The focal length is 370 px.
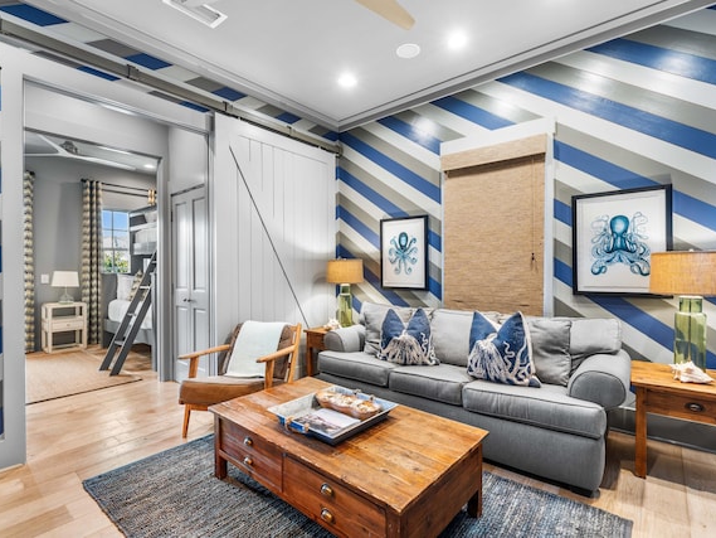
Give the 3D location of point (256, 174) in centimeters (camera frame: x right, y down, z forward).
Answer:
(-102, -95, 381)

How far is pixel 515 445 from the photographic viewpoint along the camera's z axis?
7.29ft

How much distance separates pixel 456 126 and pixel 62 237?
6257 millimetres

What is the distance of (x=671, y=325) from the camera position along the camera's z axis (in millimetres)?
2556

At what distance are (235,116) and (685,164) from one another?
3667 millimetres

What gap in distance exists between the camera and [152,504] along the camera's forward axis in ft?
6.60

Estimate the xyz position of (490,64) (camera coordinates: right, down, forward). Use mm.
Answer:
(1161, -1788, 3254)

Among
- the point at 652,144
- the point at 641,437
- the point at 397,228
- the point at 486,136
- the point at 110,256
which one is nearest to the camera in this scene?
the point at 641,437

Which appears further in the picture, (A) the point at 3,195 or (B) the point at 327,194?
(B) the point at 327,194

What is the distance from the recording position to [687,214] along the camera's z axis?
2501mm

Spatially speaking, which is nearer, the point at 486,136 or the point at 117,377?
the point at 486,136

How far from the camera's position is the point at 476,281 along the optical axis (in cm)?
341

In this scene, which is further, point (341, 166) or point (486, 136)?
point (341, 166)

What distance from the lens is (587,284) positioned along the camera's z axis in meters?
2.88

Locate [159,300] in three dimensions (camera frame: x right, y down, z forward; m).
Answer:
(-2.25, 0.36, 4.31)

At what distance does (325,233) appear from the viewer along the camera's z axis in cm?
456

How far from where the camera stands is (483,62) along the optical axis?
3.22 meters

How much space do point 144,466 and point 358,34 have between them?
11.0 ft

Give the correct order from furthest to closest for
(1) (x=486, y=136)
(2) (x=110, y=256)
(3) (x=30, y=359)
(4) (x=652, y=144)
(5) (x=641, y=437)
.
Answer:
(2) (x=110, y=256), (3) (x=30, y=359), (1) (x=486, y=136), (4) (x=652, y=144), (5) (x=641, y=437)

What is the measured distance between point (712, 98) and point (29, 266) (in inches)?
311

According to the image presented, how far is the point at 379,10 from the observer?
1.92 meters

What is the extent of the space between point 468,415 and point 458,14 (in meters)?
2.75

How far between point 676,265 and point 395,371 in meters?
1.91
